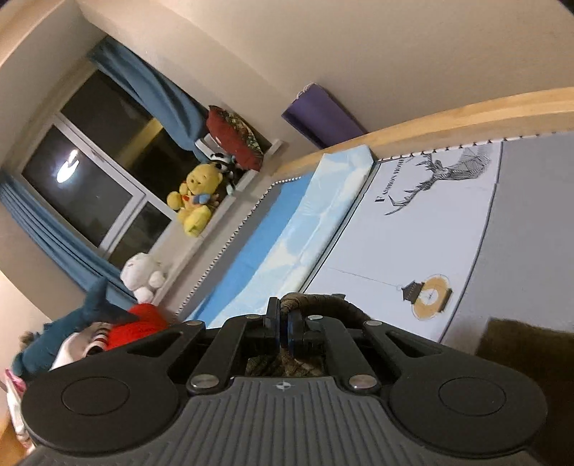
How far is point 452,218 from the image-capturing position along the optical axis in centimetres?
35.4

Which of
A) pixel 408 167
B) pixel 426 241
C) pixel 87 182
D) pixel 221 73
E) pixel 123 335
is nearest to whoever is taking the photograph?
pixel 426 241

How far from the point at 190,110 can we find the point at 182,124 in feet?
0.378

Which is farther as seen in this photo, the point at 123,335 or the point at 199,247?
the point at 199,247

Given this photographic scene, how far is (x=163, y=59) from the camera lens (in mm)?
1150

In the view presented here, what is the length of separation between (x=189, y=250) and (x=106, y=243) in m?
1.148

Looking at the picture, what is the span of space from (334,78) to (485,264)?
1048 millimetres

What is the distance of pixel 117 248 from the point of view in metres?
1.845

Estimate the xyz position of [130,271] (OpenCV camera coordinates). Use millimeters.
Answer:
(-790, 140, 1176)

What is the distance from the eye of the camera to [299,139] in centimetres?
132.2

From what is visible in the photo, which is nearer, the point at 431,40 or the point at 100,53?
the point at 431,40

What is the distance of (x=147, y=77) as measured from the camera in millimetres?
1563

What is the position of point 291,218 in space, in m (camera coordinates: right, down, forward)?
(0.009, -0.075, 0.822)

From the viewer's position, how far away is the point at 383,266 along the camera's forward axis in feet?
1.377

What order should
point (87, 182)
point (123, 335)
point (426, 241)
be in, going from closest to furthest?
point (426, 241), point (123, 335), point (87, 182)

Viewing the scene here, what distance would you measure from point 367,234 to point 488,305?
0.946 ft

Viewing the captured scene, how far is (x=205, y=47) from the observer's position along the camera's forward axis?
1143mm

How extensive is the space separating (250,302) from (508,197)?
625 mm

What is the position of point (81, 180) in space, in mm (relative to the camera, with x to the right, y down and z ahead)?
(-1710, -517, 1691)

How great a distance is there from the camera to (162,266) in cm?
134.5

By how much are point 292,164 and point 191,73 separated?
769mm

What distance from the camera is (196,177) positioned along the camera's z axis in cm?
128.7

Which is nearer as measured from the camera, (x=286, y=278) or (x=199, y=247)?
(x=286, y=278)
